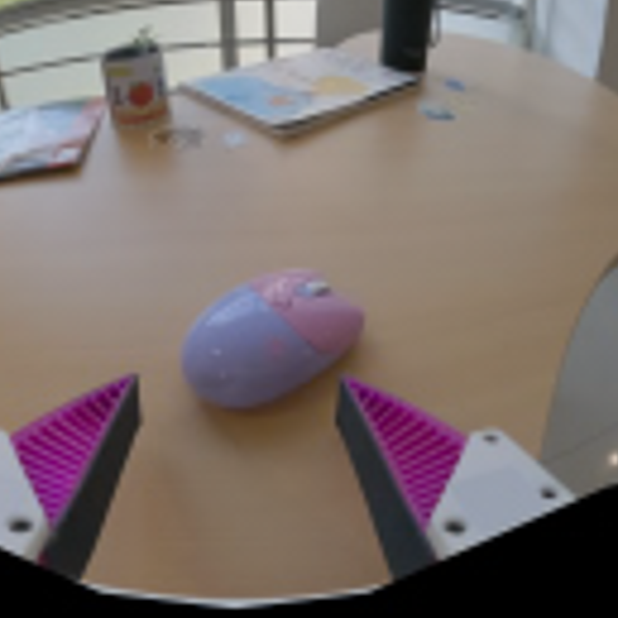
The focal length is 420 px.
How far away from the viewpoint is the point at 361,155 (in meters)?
0.385

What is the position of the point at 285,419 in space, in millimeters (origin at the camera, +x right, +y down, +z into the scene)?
(-10, 57, 209)

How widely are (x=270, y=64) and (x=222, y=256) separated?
40.5 centimetres

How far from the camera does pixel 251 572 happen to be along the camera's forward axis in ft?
0.513

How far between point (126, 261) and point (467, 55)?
2.626 ft

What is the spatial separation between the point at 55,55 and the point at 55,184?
1.667 meters

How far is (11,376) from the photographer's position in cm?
20.1

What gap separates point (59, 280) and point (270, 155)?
22.4cm

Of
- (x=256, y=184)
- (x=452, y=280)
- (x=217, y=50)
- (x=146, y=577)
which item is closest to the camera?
(x=146, y=577)

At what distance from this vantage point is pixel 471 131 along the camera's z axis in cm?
44.7

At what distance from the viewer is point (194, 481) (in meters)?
0.182

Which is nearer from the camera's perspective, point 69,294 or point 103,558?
point 103,558

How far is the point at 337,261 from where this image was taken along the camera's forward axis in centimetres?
28.7

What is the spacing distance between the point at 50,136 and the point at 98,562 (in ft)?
1.443

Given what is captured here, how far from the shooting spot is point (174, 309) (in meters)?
0.249

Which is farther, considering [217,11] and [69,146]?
[217,11]

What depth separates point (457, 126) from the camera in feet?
1.479

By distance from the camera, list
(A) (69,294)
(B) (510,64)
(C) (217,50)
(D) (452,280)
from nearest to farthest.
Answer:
(A) (69,294)
(D) (452,280)
(B) (510,64)
(C) (217,50)

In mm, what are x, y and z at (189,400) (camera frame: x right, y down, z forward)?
(-60, 49, 210)

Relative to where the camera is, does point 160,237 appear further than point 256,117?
No

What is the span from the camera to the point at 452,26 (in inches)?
63.60

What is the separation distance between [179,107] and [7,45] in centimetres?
169.6

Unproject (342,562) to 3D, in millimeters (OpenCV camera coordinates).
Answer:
(20, 116, 162)
